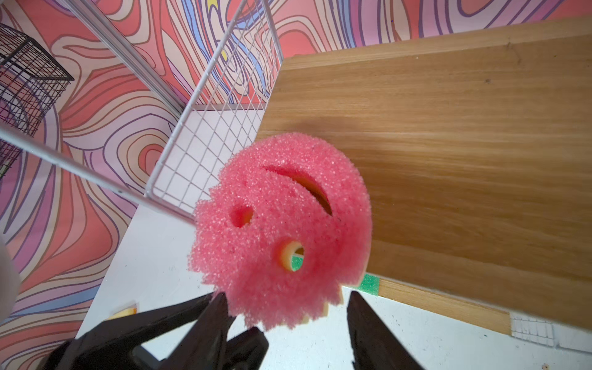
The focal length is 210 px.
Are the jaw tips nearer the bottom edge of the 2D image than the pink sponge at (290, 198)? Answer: yes
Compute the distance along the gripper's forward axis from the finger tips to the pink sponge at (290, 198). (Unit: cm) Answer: 3.7
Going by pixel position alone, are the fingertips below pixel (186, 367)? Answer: no
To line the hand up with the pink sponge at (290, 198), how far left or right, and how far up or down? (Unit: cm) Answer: right 0.2 and up 3.0
